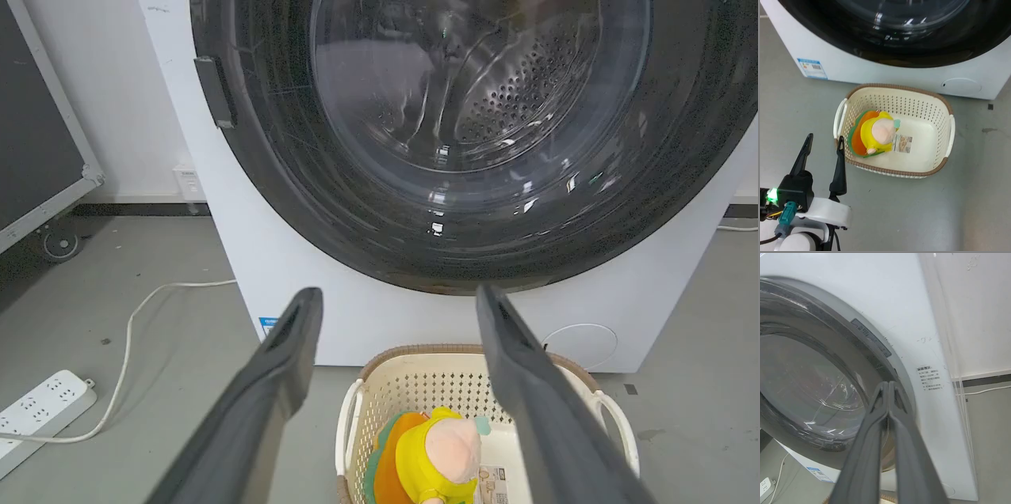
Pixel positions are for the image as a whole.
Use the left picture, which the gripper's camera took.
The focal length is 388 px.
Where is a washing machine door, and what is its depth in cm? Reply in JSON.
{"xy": [477, 143], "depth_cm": 43.3}
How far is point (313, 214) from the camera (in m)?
0.419
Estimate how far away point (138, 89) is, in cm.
91.6
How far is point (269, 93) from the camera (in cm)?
36.1
